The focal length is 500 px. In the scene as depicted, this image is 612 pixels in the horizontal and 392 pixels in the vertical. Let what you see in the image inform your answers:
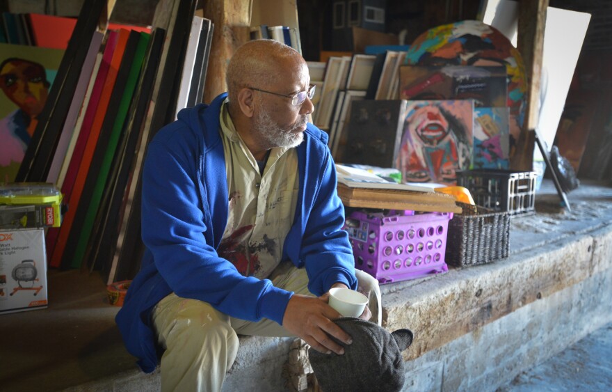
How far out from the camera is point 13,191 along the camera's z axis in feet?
7.27

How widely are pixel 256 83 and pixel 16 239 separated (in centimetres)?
125

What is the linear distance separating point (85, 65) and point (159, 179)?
160cm

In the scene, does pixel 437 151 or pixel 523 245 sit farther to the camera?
pixel 437 151

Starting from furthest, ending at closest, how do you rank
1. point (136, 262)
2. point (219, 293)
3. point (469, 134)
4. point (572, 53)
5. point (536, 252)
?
point (572, 53)
point (469, 134)
point (536, 252)
point (136, 262)
point (219, 293)

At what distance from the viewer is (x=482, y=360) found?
110 inches

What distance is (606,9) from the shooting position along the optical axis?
6.87 meters

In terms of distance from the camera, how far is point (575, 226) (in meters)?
3.75

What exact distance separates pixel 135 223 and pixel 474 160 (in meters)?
3.04

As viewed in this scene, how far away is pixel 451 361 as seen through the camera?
2621 mm

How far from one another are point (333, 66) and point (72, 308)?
3222 millimetres

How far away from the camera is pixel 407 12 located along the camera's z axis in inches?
280

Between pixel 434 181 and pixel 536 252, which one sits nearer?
pixel 536 252

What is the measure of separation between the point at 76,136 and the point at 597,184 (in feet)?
20.4

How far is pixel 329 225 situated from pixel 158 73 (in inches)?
50.2

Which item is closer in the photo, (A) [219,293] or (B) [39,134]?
(A) [219,293]

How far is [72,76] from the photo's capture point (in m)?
2.71

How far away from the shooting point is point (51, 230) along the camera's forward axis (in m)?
2.66

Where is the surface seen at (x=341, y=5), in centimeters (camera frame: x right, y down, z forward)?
(48, -262, 680)

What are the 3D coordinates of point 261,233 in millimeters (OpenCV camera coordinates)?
(-165, 140, 1850)

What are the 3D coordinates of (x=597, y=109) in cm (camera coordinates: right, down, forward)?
(422, -125, 716)

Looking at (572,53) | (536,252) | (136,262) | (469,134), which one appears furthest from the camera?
(572,53)

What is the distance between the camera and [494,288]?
107 inches
